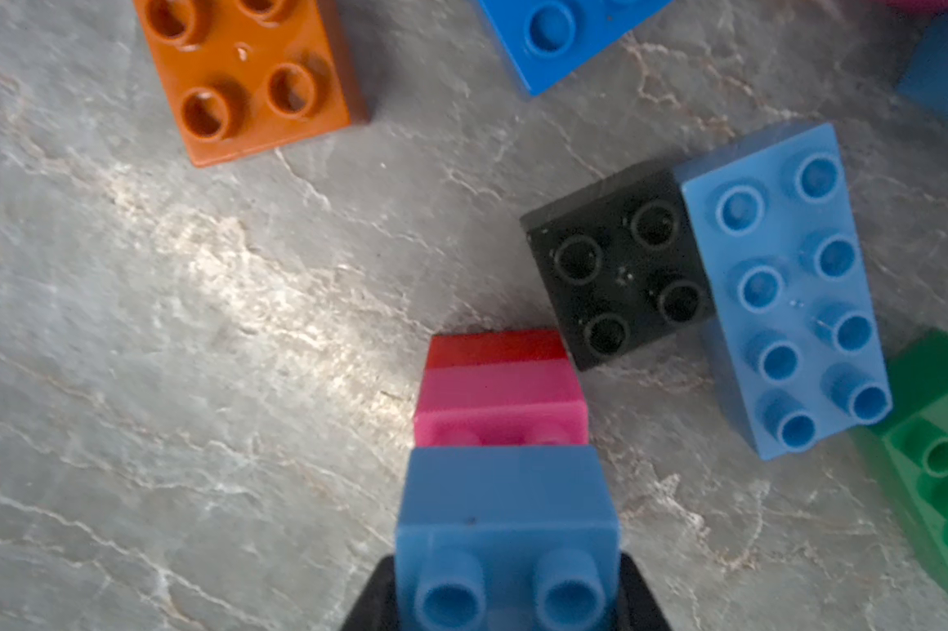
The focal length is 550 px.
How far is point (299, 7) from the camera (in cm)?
9.9
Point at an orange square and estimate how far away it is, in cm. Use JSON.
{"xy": [239, 16], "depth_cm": 9.8}
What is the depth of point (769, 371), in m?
0.118
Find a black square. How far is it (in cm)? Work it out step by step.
Location: (615, 251)
Opposite edges: (547, 290), (693, 237)
Apparent size = √((693 - 547)² + (290 - 237)²) = 155 px
Actual size ≈ 3.2 cm
Distance = focal length · actual size / apparent size = 550 · 3.2 / 155 = 11.4 cm
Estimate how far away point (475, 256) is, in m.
0.130
